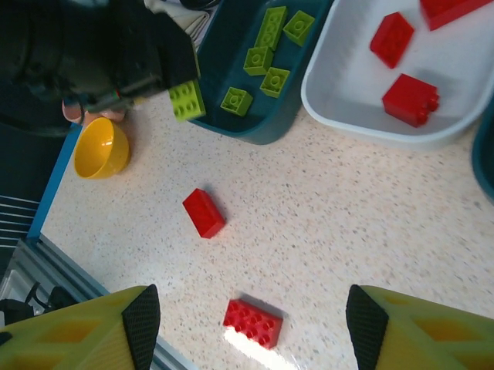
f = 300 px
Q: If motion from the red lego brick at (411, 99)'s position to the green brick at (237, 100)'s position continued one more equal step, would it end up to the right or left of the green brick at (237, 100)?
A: left
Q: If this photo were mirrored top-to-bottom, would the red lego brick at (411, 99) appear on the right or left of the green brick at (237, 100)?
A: right
